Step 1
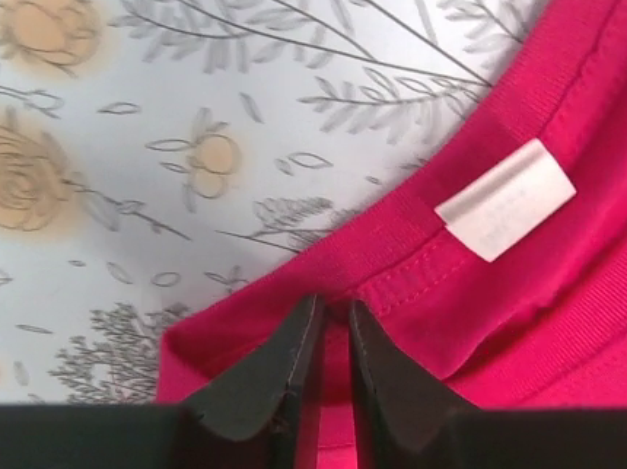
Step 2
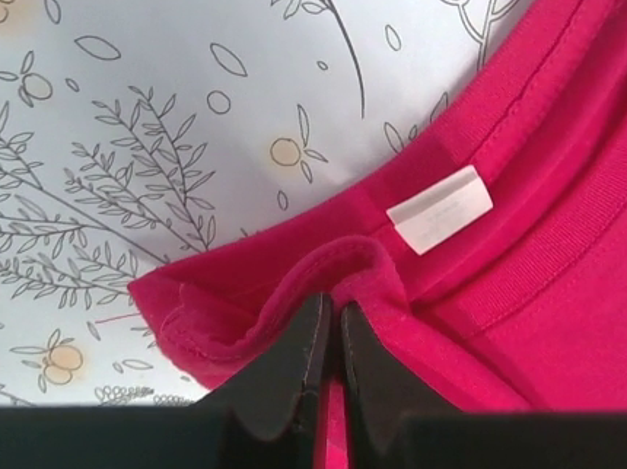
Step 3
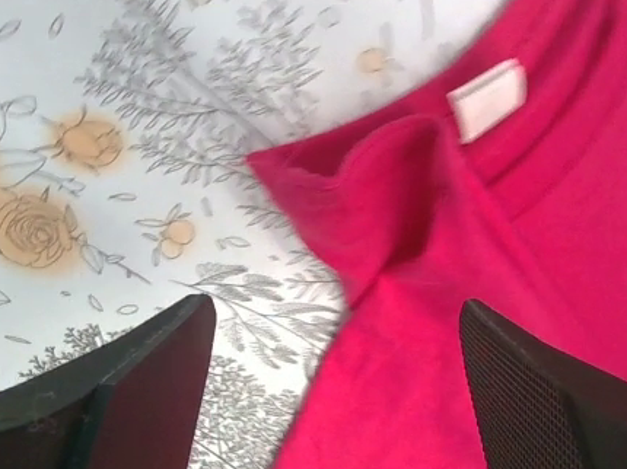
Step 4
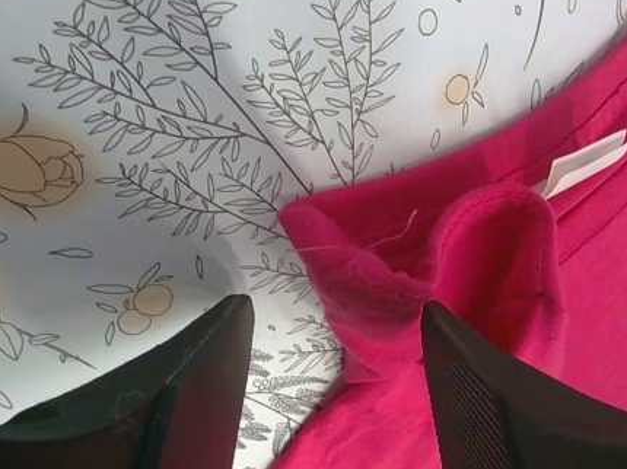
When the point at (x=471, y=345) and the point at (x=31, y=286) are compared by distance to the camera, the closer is the point at (x=471, y=345).
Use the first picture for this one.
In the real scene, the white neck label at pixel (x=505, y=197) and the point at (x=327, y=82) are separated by 4.9 cm, point to point.
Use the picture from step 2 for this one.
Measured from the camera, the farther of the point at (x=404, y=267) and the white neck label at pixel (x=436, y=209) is the point at (x=404, y=267).
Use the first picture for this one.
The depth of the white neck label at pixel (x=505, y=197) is 13.3 cm.
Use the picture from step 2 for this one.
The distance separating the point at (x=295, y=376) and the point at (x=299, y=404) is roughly 1.1 cm.
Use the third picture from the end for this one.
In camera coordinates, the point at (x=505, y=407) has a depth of 20.1 cm.
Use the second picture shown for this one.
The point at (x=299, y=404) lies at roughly 7.9 cm from the camera.
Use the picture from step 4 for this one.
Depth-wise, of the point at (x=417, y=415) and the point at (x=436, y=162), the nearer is the point at (x=436, y=162).
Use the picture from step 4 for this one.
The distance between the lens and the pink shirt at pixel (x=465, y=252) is 15.6 cm.
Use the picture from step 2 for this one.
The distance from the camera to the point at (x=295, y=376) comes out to 9.1 cm.
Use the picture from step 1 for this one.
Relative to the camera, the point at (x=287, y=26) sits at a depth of 12.5 cm.
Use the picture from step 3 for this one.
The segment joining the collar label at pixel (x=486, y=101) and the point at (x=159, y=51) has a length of 11.7 cm.
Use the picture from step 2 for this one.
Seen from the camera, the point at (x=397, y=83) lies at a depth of 15.4 cm.
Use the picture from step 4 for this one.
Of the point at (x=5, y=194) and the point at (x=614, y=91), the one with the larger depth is the point at (x=614, y=91).
